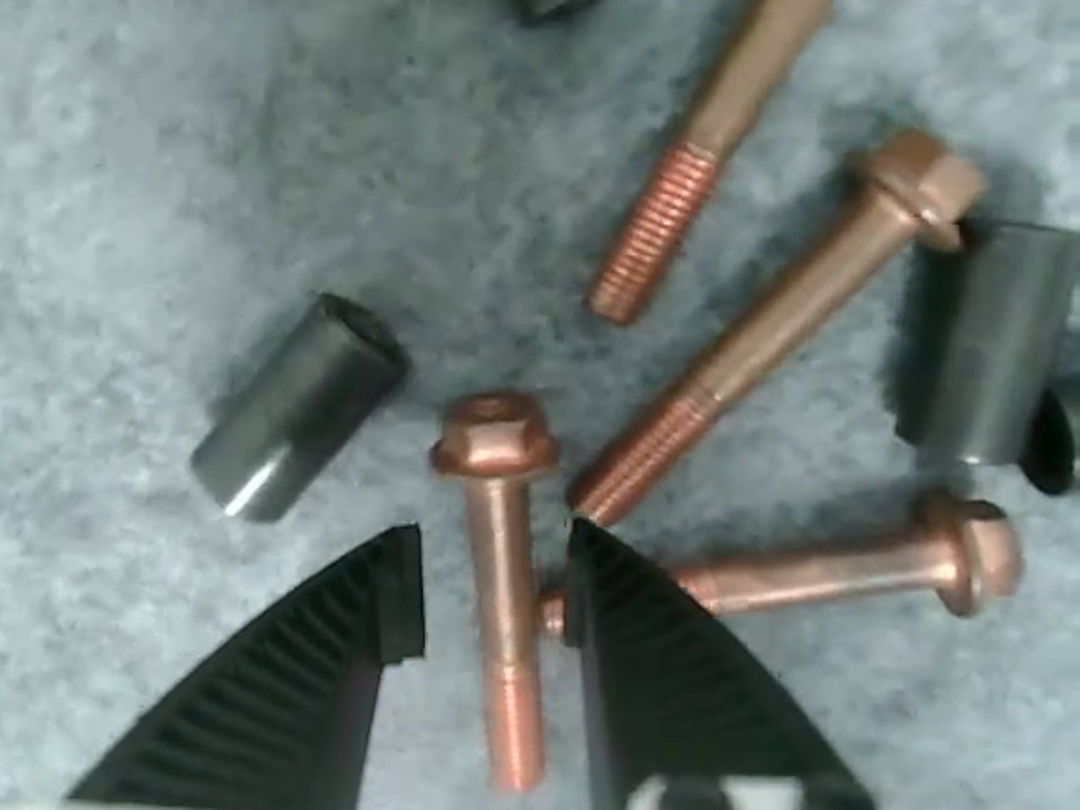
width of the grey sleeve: 1.7 cm.
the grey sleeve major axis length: 3.8 cm.
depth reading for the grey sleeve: 12.6 cm.
